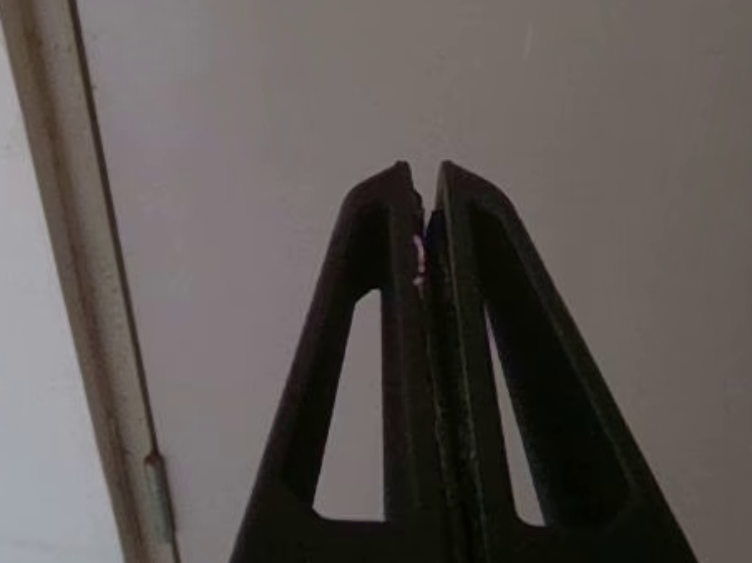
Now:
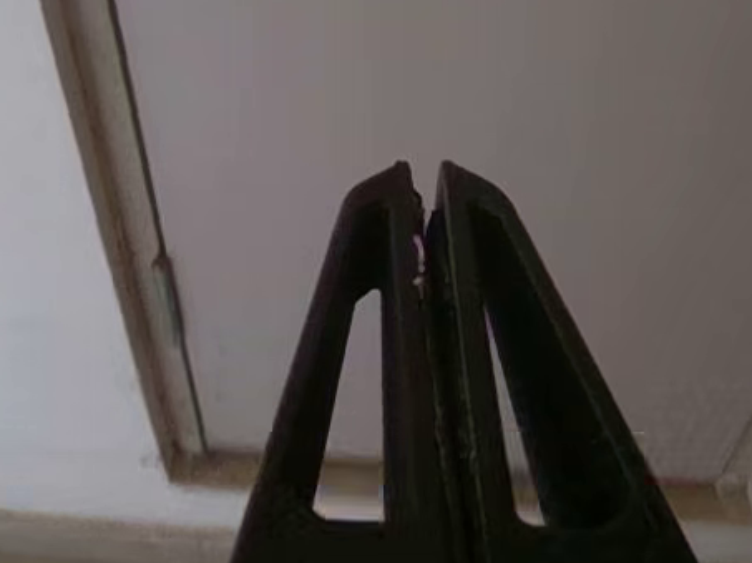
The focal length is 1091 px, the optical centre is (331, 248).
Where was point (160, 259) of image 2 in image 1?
[152, 457]
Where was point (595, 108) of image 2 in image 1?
[569, 295]
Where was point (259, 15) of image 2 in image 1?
[248, 214]
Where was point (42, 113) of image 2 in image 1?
[40, 310]
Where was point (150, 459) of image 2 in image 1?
out of view
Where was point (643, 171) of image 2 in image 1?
[620, 356]
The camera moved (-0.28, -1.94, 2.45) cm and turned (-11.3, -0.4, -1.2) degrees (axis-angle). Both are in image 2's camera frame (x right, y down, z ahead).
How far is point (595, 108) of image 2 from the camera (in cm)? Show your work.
Same point in image 1: (569, 295)
Lens distortion: small
With the camera's turn undone = (569, 295) rotated by (11.3, 0.4, 1.2) degrees = (581, 84)
Shift in y = 84 - 108 = -24 px
Pixels from centre = 84 - 248 = -164 px
Depth = (focal length · move down - pixels from centre · move ahead) / shift = (1091 · (-1.94) - (-164) · 2.45) / (-24) = (-2116.54 - (-401.8)) / (-24) = -1714.74 / (-24) = 71.4 cm
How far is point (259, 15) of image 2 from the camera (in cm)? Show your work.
Same point in image 1: (248, 214)
Lens distortion: small
With the camera's turn undone = (248, 214) rotated by (11.3, 0.4, 1.2) degrees = (257, -7)
Shift in y = -7 - 15 = -22 px
Pixels from centre = -7 - 248 = -255 px
Depth = (focal length · move down - pixels from centre · move ahead) / shift = (1091 · (-1.94) - (-255) · 2.45) / (-22) = (-2116.54 - (-624.75)) / (-22) = -1491.79 / (-22) = 67.8 cm
